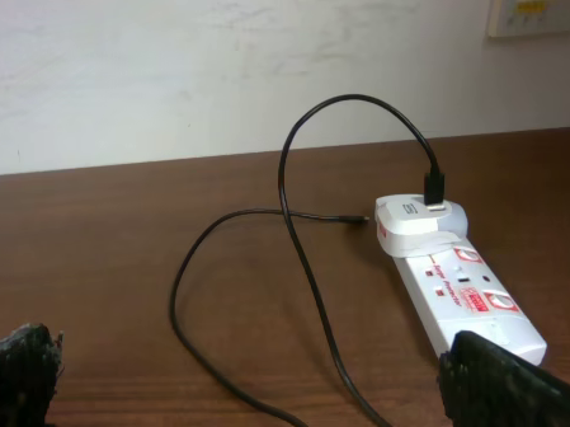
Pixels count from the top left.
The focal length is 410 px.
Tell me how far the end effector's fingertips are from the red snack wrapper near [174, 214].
I don't see any red snack wrapper in this image.
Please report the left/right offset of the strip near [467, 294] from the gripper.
Close to 15.6 centimetres right.
